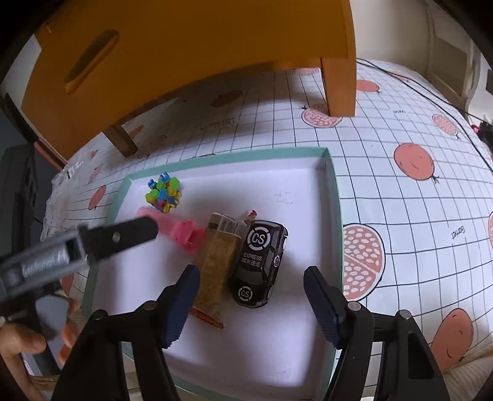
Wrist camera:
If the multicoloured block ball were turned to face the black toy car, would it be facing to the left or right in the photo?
right
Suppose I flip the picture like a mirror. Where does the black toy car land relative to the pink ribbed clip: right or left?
left
